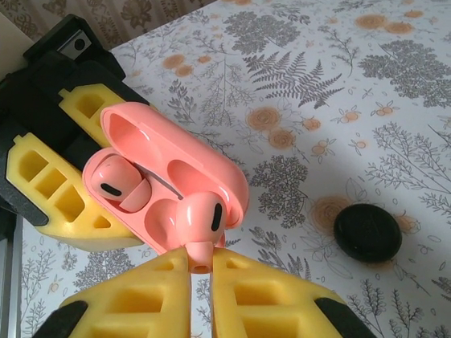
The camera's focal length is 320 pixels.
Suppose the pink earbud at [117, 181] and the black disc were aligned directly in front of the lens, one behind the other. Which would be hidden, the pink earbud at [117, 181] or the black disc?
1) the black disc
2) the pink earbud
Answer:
1
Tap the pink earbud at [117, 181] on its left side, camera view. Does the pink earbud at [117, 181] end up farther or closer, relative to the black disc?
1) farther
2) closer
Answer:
2
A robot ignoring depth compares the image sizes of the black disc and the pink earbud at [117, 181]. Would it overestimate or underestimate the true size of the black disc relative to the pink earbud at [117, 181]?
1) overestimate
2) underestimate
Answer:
2
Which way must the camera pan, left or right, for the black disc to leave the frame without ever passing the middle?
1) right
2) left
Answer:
2
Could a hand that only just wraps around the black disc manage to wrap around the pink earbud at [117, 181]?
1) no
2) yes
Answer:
2
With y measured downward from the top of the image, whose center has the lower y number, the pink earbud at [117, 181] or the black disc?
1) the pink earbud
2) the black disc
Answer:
1
